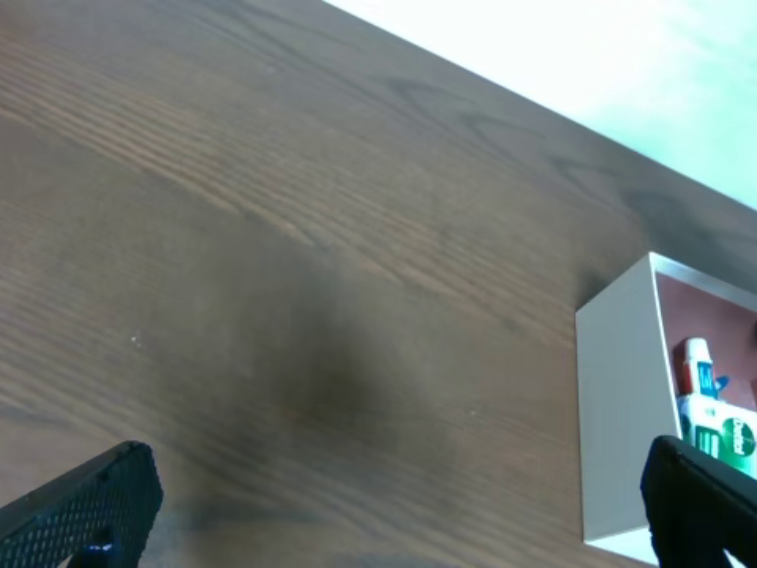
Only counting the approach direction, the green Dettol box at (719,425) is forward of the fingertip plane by 21.8 centimeters.
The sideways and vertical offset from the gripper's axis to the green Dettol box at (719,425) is 24.2 centimeters to the right and 18.3 centimeters down.
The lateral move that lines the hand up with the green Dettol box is 24.2 centimeters to the right.
